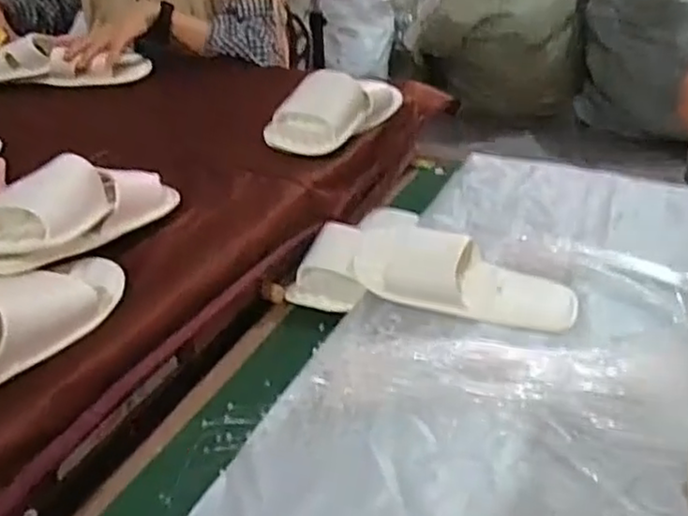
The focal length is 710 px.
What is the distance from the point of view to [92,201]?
621 mm

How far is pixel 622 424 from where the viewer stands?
61.8 cm

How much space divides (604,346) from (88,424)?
1.582 ft

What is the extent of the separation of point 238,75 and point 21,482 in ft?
2.90

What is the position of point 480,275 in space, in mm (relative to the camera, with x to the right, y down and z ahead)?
(148, 19, 765)

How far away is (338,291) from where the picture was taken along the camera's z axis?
0.75 metres

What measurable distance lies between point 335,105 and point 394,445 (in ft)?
1.40

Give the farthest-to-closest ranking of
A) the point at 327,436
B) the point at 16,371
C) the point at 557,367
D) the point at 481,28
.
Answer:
the point at 481,28 > the point at 557,367 > the point at 327,436 > the point at 16,371

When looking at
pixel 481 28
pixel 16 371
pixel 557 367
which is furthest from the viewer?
pixel 481 28

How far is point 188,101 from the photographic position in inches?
47.06

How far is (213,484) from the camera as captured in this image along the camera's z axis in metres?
0.55

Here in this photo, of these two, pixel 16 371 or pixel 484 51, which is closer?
pixel 16 371

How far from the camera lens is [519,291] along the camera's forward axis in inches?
29.61

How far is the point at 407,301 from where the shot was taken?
2.402 feet

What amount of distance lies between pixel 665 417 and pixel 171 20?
0.94 m

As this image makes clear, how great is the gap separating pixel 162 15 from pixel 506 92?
1896 millimetres

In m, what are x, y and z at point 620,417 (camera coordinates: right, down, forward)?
(0.245, 0.141, 0.624)

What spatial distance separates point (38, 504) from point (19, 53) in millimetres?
789

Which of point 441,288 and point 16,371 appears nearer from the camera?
point 16,371

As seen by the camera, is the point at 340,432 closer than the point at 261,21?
Yes

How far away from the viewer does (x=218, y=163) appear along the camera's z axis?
1.24 meters

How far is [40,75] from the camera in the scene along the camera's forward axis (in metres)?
1.08

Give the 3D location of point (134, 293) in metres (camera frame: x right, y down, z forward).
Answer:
(-0.179, 0.030, 0.602)
